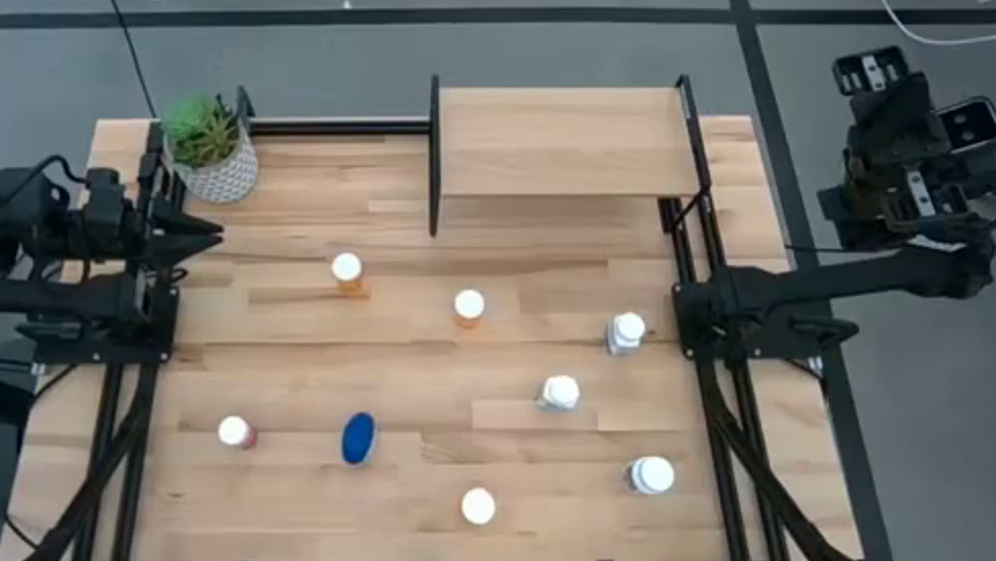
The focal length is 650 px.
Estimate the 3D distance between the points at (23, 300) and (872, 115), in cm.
99.3
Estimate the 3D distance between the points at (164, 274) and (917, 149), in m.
0.73
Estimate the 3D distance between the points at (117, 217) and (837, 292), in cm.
90.2
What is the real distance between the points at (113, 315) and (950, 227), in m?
0.94
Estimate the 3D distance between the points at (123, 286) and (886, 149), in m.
0.71
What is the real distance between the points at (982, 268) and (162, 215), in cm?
95.7
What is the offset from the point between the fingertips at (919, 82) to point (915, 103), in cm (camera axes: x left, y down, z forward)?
-0.2, 1.5, 0.6
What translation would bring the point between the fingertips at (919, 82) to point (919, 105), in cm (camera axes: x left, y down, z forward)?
-0.5, 1.6, 0.7
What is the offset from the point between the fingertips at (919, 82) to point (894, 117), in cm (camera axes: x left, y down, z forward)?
0.6, 2.4, 1.9
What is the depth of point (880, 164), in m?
0.55
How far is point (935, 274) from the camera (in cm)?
82.2
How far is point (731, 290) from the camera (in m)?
0.91
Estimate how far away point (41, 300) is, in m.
0.88
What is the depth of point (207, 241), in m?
0.70
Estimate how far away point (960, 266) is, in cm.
77.9
